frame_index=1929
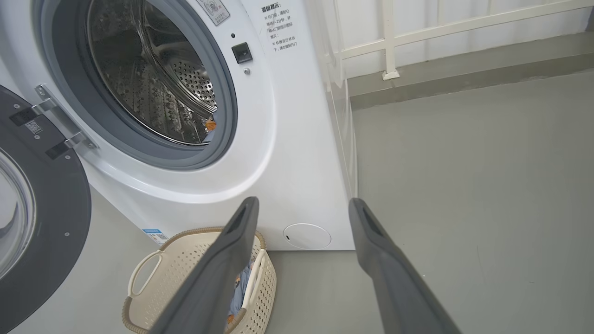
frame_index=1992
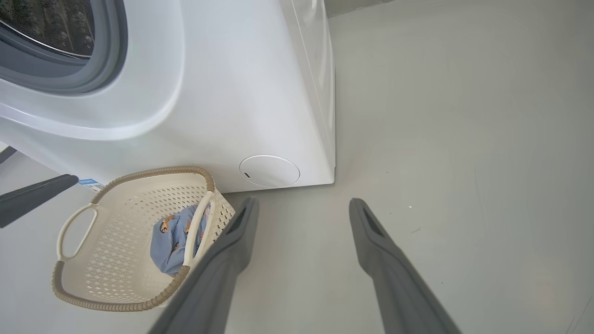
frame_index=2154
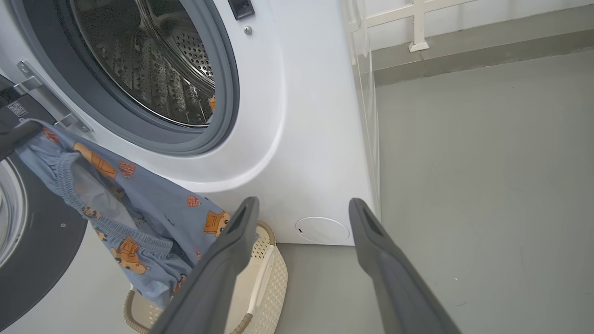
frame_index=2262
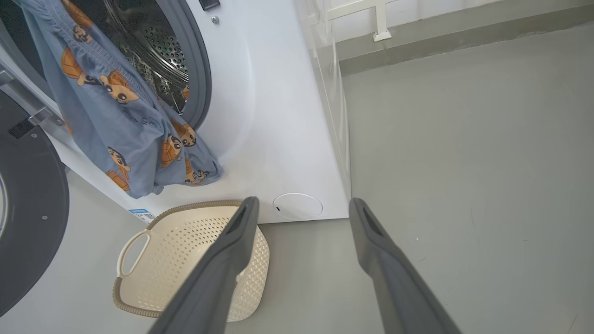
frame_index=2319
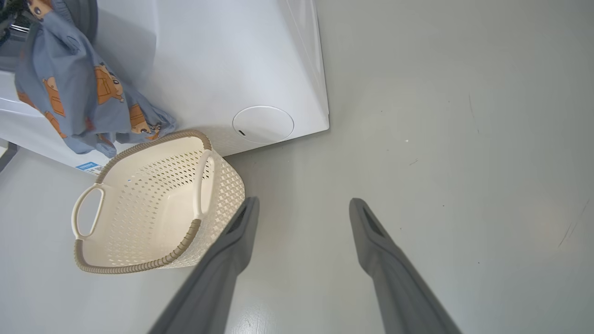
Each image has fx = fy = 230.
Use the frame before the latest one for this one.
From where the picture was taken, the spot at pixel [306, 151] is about 37 cm away.
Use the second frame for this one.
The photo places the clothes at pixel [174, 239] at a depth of 45 cm.
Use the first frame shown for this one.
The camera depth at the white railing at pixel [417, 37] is 90 cm.
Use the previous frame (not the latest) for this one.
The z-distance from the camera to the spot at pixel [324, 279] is 44 cm.
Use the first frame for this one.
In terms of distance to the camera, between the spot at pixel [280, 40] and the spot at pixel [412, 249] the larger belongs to the spot at pixel [412, 249].
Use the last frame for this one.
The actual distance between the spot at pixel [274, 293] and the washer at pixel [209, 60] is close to 35 cm.
